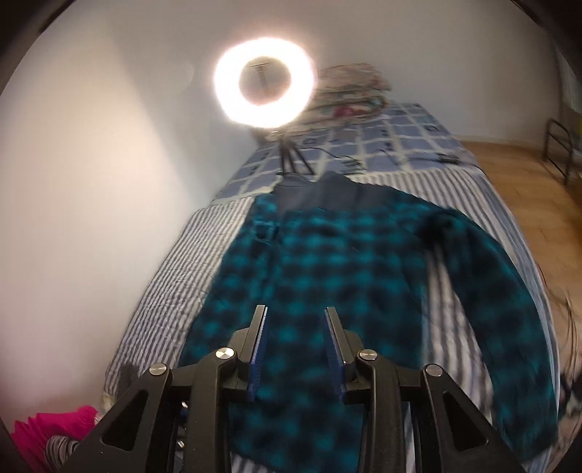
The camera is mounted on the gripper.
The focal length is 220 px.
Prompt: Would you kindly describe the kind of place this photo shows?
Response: It shows an indoor room with a fabric-covered bed beside a pale wall.

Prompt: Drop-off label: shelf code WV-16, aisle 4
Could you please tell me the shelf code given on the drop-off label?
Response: WV-16

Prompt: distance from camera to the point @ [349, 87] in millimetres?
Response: 825 mm

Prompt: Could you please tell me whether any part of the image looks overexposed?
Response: Yes, the glowing ring is blown out.

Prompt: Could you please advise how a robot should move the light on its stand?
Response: Grip the stand gently and keep it upright.

